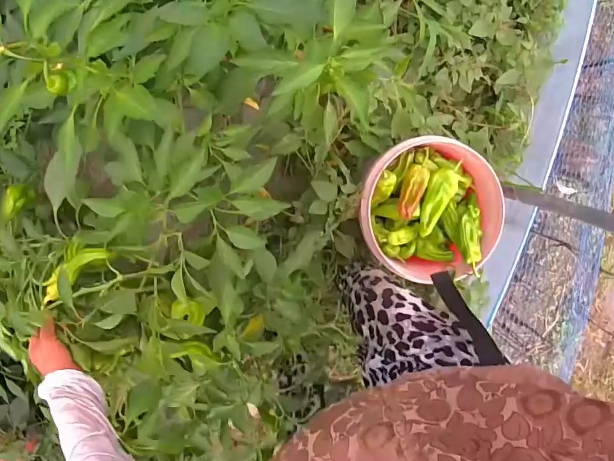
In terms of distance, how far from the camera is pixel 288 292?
25.00 inches

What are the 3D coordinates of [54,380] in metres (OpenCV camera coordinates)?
(-0.312, 0.172, 0.401)

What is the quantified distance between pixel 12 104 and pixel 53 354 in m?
0.299

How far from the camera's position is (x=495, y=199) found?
0.847 metres

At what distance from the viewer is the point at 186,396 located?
627 millimetres

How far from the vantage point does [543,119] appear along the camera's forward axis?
0.958 m

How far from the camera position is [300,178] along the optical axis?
1.084m

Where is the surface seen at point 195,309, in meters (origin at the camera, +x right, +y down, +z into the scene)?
(-0.158, 0.109, 0.555)

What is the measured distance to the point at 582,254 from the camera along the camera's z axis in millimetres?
1526

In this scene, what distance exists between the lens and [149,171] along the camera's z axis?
526 millimetres

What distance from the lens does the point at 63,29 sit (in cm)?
46.3

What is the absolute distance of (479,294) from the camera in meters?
0.960

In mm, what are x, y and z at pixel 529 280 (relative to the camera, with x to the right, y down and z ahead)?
(914, 204, 1505)
